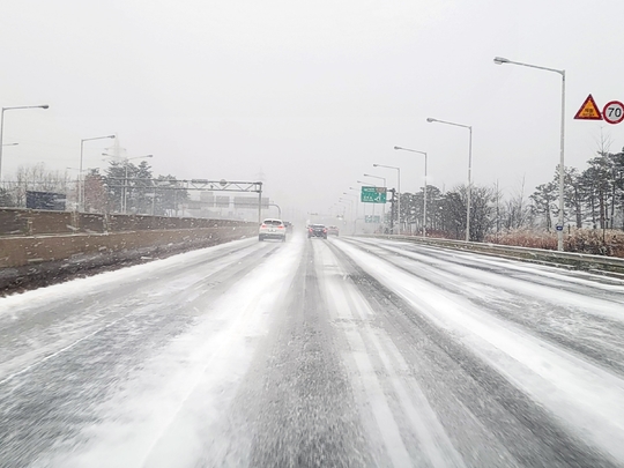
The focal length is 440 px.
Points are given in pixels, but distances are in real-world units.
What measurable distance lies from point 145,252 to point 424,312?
12.0 meters

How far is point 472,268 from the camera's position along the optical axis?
15019 millimetres

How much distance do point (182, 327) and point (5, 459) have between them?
10.5 ft

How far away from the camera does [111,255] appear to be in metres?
13.3

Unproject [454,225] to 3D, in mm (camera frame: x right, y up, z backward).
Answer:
(17261, 974, -54068)

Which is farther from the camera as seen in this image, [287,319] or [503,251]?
[503,251]

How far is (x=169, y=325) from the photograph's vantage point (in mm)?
5740

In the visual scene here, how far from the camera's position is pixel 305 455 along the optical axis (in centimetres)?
254

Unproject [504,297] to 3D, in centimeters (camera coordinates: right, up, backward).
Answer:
(371, -123, -862)

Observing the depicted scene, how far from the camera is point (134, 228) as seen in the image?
1619 cm

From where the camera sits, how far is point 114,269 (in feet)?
40.0

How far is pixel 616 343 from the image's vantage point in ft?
17.4

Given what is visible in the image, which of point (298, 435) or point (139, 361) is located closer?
point (298, 435)

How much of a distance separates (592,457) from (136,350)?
3.96 metres

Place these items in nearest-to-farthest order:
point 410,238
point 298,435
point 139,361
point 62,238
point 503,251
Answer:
point 298,435 < point 139,361 < point 62,238 < point 503,251 < point 410,238

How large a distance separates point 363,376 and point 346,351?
0.76 m

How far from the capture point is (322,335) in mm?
5413

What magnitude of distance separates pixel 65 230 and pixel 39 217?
1.00m

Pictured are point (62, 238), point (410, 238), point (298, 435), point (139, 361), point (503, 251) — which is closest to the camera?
point (298, 435)

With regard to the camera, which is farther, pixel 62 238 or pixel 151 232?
pixel 151 232

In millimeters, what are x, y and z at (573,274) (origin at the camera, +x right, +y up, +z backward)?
(8266, -1280, -14167)

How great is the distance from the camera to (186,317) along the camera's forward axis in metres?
6.25

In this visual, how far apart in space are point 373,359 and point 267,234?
1200 inches
